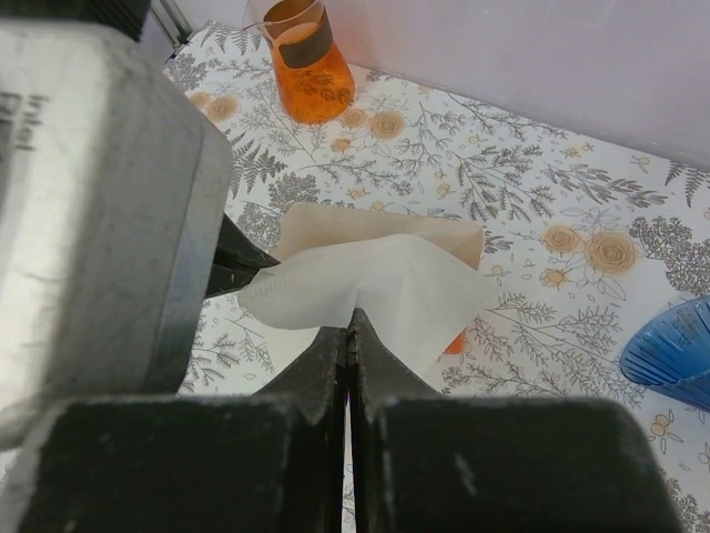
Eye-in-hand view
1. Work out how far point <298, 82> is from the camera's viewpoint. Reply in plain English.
The estimated depth of point <298, 82> from the camera is 46.8 centimeters.
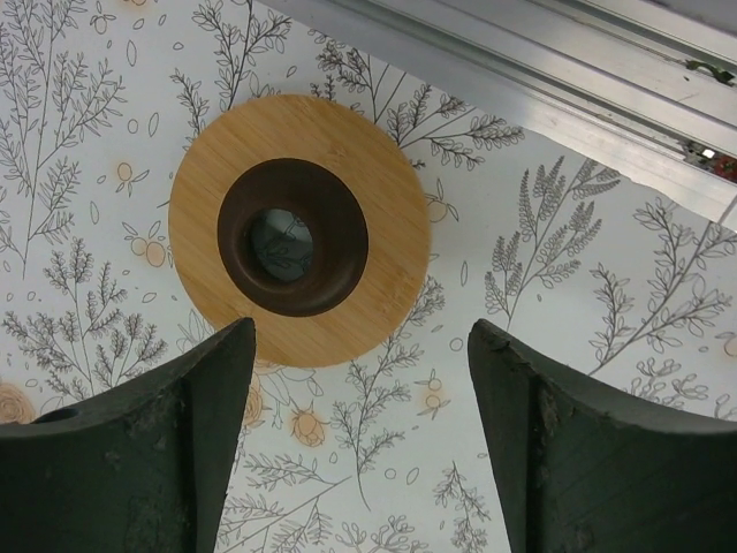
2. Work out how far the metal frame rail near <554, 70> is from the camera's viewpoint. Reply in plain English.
The estimated depth of the metal frame rail near <554, 70> from the camera is 17.5 centimeters.
